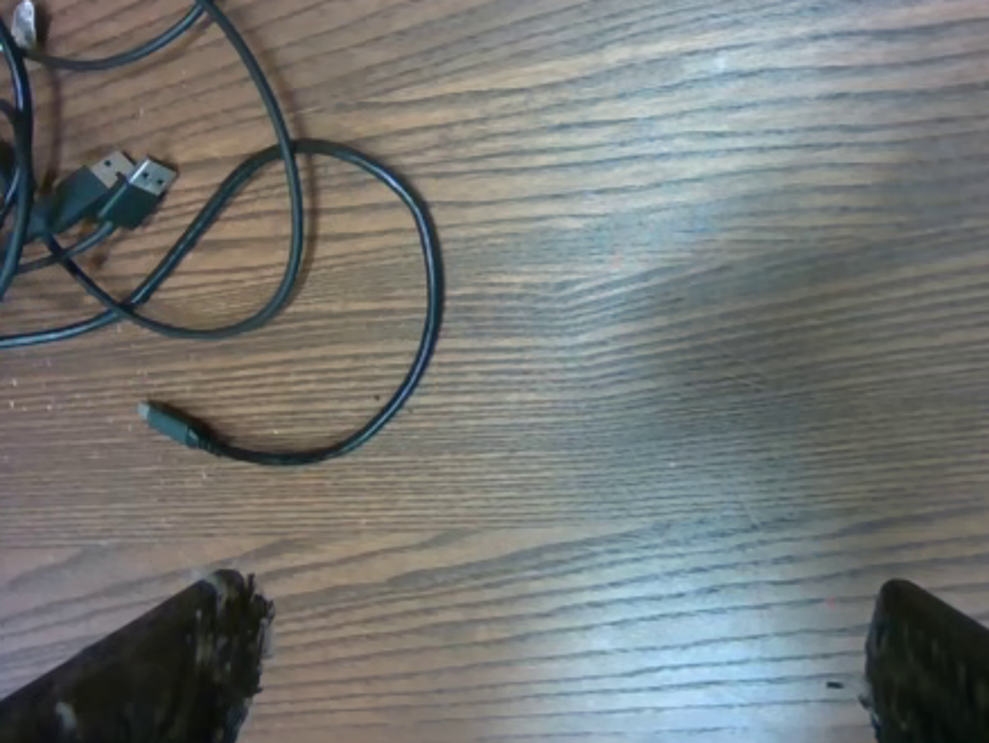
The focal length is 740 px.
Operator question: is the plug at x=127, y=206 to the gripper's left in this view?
yes
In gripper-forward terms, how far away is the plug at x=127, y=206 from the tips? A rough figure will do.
~20 cm
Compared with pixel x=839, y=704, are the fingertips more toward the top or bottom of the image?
top
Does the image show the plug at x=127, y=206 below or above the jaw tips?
above
